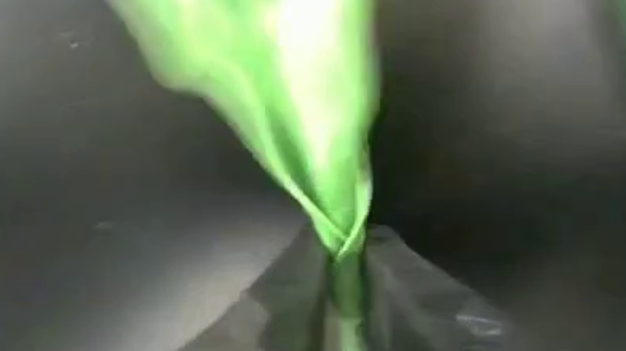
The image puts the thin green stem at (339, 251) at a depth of 96 millimetres.
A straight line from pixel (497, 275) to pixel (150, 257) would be 73 millimetres long.
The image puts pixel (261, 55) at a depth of 94 millimetres.
